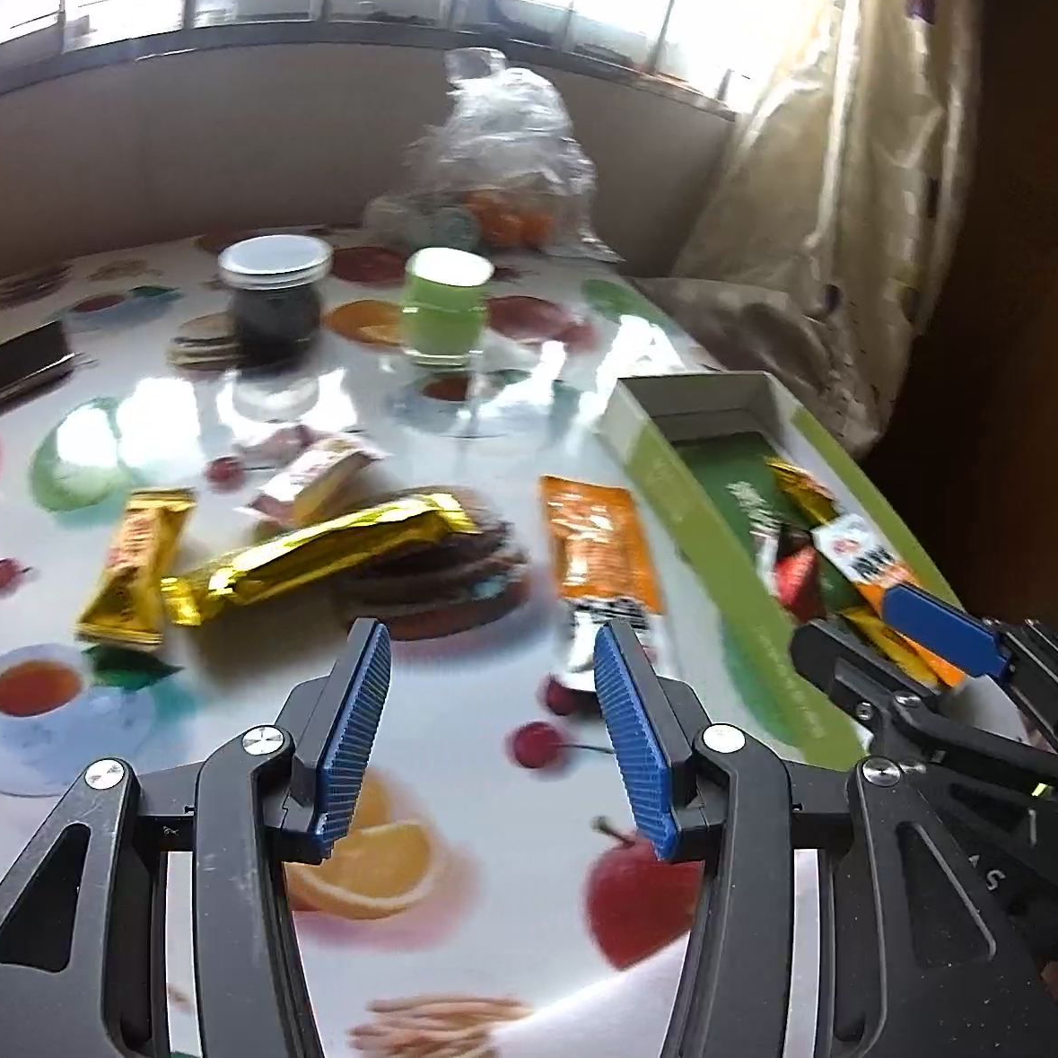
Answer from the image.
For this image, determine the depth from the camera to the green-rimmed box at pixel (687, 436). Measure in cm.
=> 33.9 centimeters
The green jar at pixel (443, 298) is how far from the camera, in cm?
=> 31.5 centimeters
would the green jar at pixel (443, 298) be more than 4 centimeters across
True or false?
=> true
